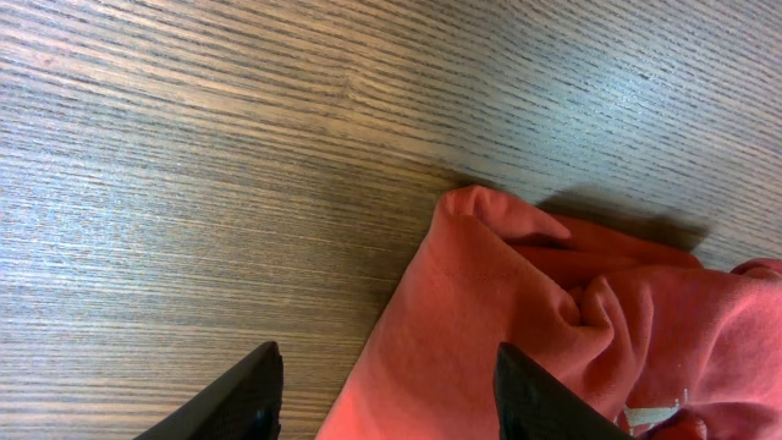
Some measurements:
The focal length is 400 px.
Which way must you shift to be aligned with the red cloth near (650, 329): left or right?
right
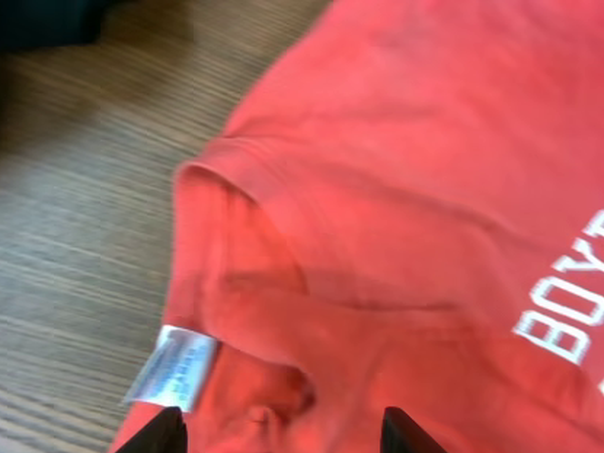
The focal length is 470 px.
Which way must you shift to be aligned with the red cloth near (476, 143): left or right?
right
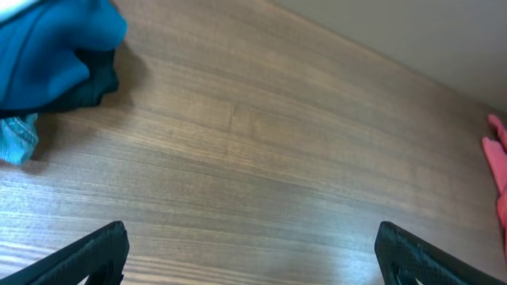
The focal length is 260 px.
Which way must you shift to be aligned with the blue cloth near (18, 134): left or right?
left
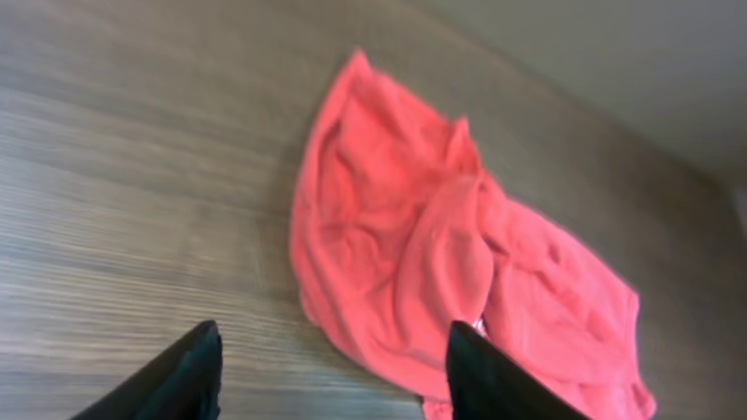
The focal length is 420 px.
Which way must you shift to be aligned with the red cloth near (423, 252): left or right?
right
